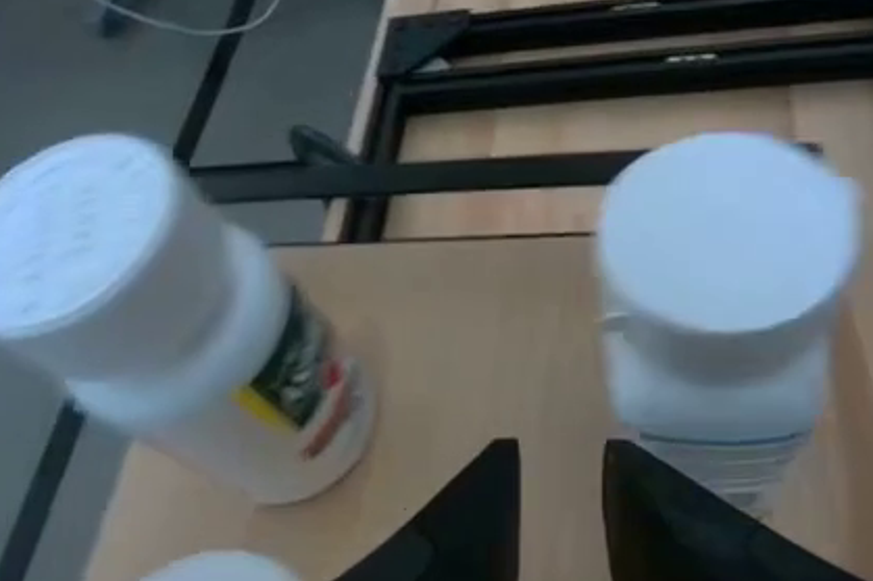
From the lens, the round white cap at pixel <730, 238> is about 4 in away.
